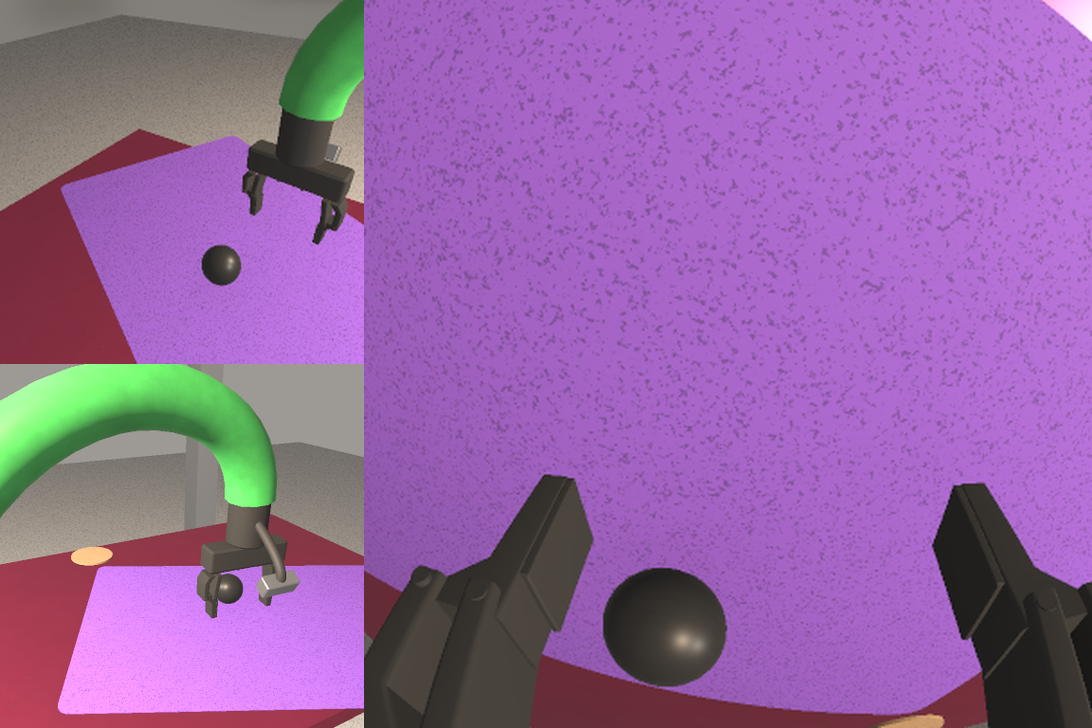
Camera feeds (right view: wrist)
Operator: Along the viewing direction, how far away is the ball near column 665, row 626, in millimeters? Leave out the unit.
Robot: 158
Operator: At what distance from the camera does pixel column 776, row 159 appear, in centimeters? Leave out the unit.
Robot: 11.8
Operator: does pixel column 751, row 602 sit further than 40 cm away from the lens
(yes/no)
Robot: No.
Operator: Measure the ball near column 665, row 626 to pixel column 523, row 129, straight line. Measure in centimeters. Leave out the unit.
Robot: 18.3
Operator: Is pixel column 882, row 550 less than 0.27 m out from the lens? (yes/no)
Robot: Yes.
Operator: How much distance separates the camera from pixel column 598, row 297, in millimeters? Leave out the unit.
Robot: 141
